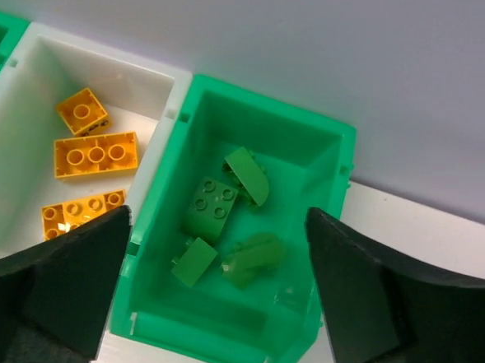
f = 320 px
### Distance of the white bin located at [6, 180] from the gripper fingertips?
A. 0.110 metres
B. 0.177 metres
B.

### Tell me if the tool tip is pointed at the green lego located at [215, 197] with no more than 0.04 metres of miss.
A. Yes
B. No
B.

### how far away is the yellow lego located at [83, 114] from the camera in this shot
A. 0.535 metres
B. 0.272 metres
C. 0.139 metres
D. 0.071 metres
B.

